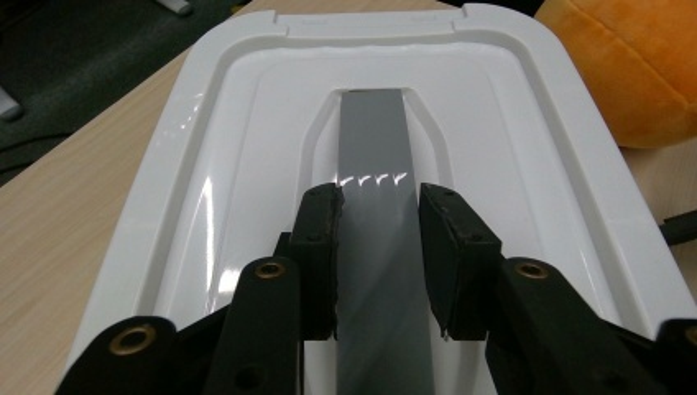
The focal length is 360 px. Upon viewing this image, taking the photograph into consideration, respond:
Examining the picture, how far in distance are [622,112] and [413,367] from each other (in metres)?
0.253

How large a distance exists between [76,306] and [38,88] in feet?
5.009

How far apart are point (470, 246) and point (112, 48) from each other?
1.776 metres

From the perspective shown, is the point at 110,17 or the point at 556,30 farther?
the point at 110,17

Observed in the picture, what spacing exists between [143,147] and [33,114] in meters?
1.339

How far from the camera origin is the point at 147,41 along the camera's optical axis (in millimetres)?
1437

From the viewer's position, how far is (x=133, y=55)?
4.571 feet

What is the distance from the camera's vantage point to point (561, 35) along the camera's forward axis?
257 mm

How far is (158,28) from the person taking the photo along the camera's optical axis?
58.43 inches

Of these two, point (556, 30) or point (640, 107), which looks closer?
point (640, 107)

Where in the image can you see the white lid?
(247,124)

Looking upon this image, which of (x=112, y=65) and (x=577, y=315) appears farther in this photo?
(x=112, y=65)

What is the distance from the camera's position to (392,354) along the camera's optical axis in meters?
0.089

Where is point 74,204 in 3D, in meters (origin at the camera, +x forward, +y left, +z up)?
(0.282, 0.218, -0.006)

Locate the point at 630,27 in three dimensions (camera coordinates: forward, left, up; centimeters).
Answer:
(22.3, -17.8, 10.8)

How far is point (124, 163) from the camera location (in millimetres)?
301

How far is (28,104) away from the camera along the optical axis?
127.2 cm

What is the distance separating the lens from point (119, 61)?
1377 millimetres
